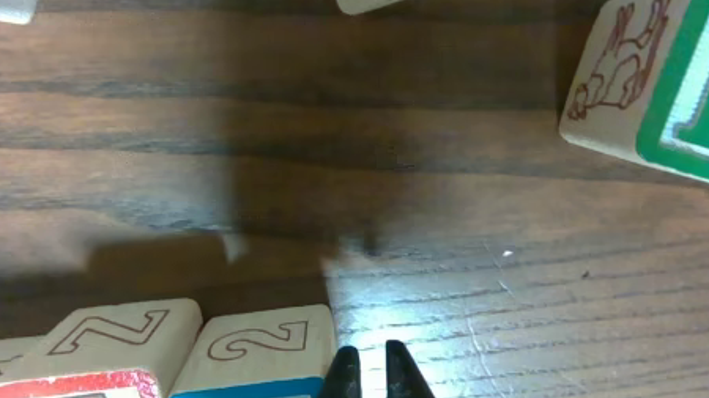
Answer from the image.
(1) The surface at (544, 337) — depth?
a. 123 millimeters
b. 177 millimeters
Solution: a.
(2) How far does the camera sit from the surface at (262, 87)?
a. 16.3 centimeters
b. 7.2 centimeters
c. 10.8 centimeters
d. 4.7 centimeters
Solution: c.
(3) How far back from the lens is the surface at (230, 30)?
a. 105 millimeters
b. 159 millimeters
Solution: a.
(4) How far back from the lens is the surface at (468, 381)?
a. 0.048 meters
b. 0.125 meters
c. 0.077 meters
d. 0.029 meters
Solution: b.
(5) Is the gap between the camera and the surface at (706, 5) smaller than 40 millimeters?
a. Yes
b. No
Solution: b.
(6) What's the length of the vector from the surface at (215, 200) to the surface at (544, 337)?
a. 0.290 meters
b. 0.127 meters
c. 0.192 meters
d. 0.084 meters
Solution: d.
